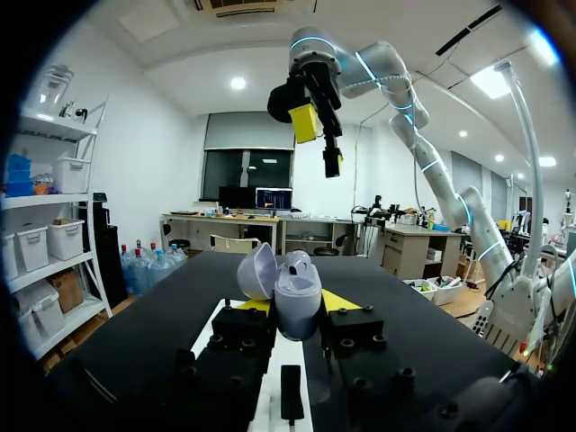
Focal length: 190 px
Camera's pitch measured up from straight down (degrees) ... 85
